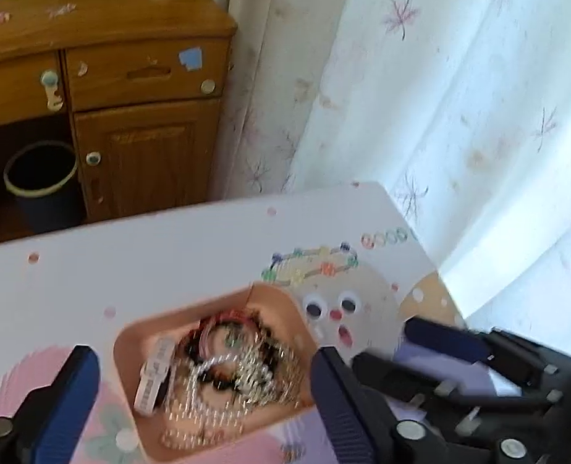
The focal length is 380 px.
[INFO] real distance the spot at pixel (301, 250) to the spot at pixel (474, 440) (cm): 36.1
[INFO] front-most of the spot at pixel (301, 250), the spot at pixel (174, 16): spot at pixel (301, 250)
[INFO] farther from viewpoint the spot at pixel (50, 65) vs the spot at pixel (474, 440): spot at pixel (50, 65)
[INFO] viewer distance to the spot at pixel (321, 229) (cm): 49.4
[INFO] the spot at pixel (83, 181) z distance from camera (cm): 82.4
